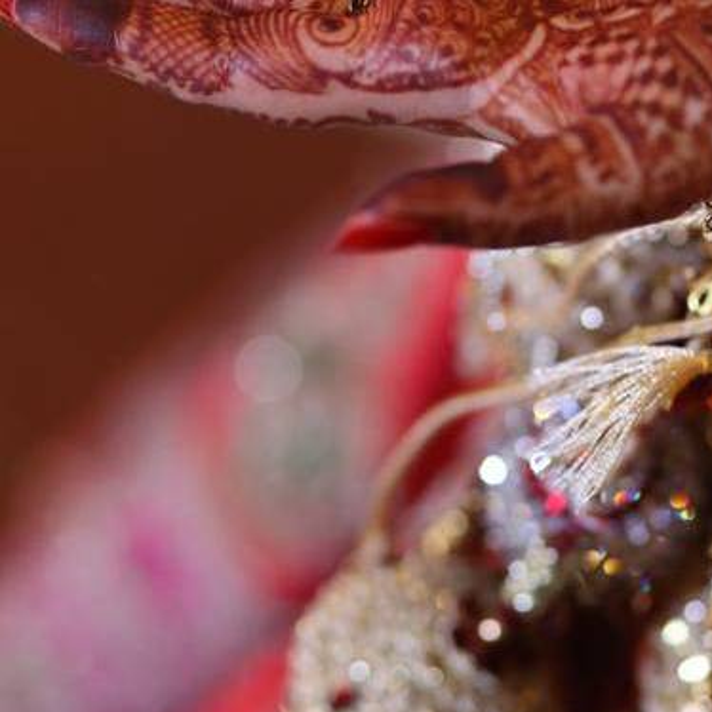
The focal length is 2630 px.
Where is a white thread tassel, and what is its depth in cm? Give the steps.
Position in the image: (604, 410)
Edges: (534, 471), (680, 347)
Size in pixels = √((680 − 534)² + (471 − 347)²) = 192 px
Actual size ≈ 3.1 cm
Distance = focal length × actual size / size in pixels = 2630 × 3.1 / 192 = 42.5 cm
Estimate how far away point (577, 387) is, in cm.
43.5
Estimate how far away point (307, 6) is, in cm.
38.8
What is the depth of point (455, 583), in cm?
51.4
